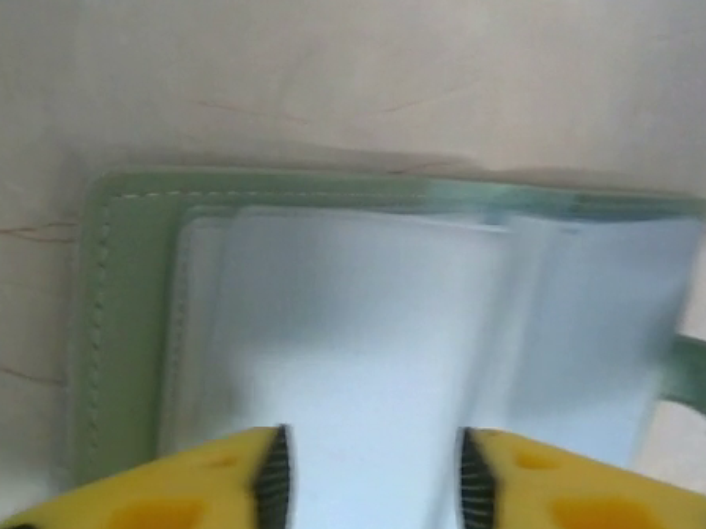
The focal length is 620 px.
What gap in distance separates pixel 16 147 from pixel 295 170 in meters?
0.04

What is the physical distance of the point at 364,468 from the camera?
128 millimetres

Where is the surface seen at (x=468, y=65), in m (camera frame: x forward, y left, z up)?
(0.111, -0.021, 0.037)

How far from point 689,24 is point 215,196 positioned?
119 mm

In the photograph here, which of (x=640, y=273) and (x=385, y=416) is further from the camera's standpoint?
(x=640, y=273)

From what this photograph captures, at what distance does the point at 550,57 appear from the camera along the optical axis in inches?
4.77

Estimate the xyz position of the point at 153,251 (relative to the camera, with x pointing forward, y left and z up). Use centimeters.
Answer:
(9.4, 3.0, 0.2)

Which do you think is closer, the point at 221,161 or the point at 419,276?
the point at 221,161

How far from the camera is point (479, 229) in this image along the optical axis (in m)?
0.12

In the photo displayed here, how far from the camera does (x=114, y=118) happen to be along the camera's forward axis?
0.277ft

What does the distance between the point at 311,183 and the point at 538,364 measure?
7.0 centimetres

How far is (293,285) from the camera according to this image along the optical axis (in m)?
0.11

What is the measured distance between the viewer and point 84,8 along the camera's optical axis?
0.08 m

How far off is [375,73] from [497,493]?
6.7 centimetres

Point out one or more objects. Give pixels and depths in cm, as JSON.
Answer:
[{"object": "opened card holder", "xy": [128, 304], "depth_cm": 9.5}]

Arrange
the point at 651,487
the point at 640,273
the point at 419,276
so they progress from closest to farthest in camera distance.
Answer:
the point at 651,487 < the point at 419,276 < the point at 640,273

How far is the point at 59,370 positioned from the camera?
0.09 metres

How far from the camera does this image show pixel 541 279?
13.0 centimetres
